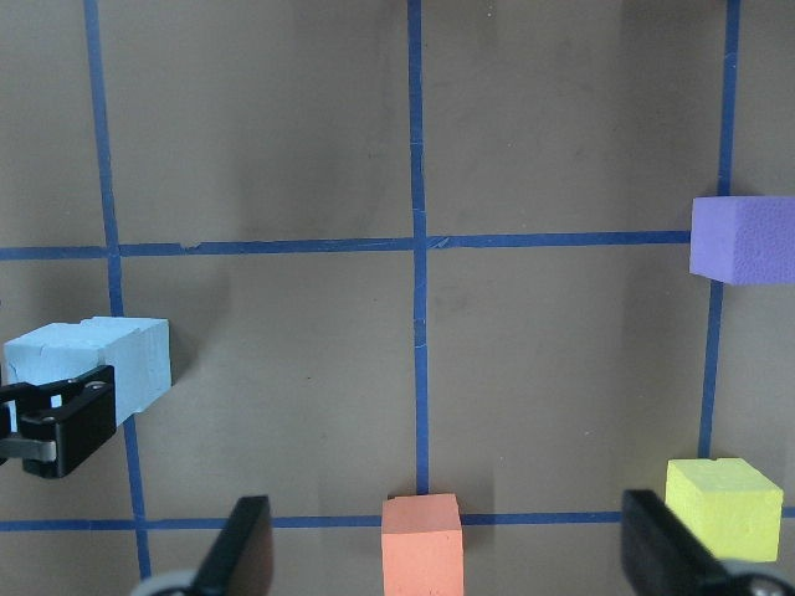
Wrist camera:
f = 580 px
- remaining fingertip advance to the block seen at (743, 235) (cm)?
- 24.1 cm
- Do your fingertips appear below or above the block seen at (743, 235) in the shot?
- Below
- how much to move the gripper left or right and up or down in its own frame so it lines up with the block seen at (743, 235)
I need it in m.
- Right: 0.220 m, then up: 0.074 m
